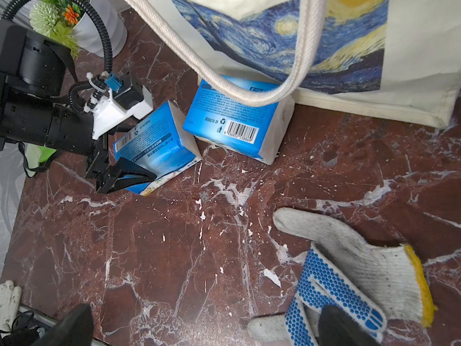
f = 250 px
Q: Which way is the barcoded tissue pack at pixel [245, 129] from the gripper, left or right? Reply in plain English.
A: It's right for the barcoded tissue pack at pixel [245, 129].
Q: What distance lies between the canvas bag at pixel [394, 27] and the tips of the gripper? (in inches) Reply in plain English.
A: Estimated at 9.0 inches.
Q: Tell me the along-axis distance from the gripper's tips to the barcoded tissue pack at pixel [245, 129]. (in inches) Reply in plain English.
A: Roughly 9.8 inches ahead of the tips.
